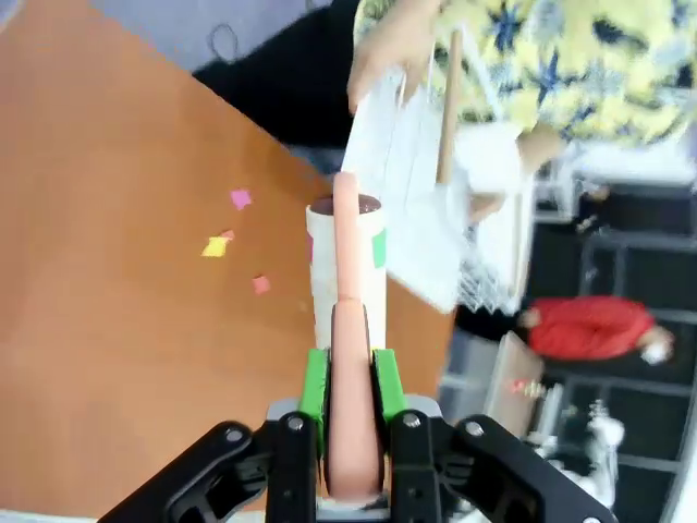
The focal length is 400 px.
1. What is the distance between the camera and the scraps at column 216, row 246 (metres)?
0.507 metres.
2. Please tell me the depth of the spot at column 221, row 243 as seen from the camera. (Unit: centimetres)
51.4 centimetres.
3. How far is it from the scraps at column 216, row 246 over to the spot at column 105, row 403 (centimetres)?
25.1 centimetres.
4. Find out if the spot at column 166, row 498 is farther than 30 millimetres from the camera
Yes.
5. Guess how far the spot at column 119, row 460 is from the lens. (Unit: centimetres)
39.9 centimetres.
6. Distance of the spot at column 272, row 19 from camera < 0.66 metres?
No.
